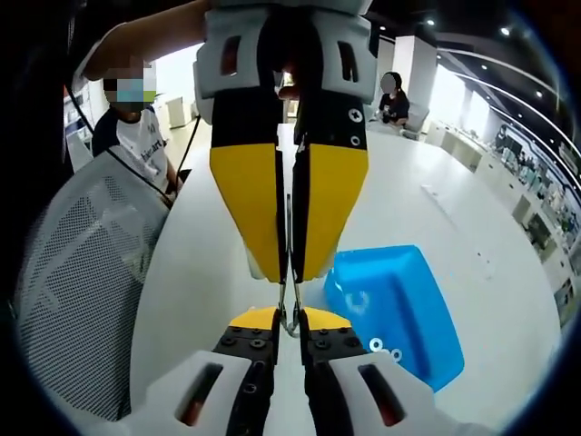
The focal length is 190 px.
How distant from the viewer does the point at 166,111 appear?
2664 mm

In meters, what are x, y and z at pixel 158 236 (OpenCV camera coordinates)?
(-0.227, 0.025, 0.269)

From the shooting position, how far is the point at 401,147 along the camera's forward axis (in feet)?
2.11

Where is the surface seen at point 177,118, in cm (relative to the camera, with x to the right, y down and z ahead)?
(-235.9, -212.5, 300.9)

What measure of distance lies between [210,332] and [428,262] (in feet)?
1.05

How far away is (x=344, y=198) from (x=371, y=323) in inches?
7.28

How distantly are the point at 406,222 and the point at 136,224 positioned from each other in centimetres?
46.1

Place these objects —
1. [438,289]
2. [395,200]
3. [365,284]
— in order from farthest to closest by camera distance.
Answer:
[395,200], [365,284], [438,289]

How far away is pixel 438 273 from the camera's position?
0.23m

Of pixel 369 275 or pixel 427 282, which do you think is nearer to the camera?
pixel 427 282

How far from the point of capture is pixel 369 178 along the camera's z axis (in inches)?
16.37

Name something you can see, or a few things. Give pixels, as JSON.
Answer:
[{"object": "tweezers", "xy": [296, 301]}]

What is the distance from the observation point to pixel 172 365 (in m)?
0.13

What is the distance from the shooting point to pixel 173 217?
286 millimetres

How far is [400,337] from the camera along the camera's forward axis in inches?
6.47

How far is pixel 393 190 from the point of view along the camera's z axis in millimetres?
389

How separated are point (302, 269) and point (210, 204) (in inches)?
11.55

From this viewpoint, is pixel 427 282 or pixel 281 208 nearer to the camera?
pixel 281 208
